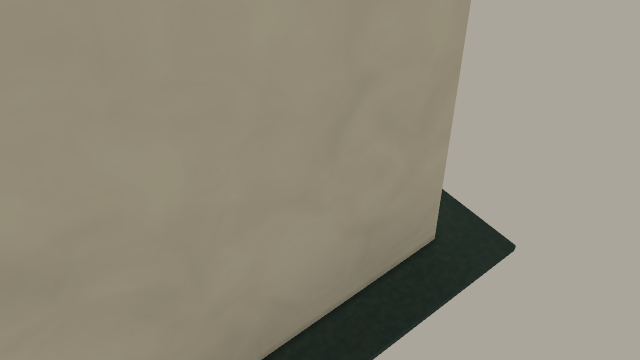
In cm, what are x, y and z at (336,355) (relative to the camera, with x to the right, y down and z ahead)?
(8.6, 91.6, 262.4)

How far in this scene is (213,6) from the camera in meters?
1.345

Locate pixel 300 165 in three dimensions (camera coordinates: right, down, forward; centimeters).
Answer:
(-7.5, -5.6, 193.5)

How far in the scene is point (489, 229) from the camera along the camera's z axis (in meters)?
3.120

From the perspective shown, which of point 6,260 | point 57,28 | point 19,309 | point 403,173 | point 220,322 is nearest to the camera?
point 57,28

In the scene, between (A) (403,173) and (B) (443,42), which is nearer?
(B) (443,42)

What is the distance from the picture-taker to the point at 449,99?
2304 mm

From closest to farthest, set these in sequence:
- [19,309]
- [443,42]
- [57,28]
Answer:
[57,28] → [19,309] → [443,42]

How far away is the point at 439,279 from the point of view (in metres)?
2.897

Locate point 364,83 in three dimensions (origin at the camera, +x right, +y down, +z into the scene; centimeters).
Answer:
(16.7, -36.3, 188.8)

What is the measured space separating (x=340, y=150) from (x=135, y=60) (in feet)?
3.086

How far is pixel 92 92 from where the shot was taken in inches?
50.39

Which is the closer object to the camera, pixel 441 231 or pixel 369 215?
pixel 369 215

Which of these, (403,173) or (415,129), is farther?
(403,173)

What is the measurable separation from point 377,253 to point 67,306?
1.590 meters

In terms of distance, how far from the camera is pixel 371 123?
205.3cm

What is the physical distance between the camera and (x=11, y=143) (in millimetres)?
1230

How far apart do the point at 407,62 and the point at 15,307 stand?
1.584 metres

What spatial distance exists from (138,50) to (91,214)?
1.711ft

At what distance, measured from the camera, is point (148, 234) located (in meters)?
1.667

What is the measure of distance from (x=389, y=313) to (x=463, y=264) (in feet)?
1.810

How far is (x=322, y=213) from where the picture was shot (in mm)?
2209
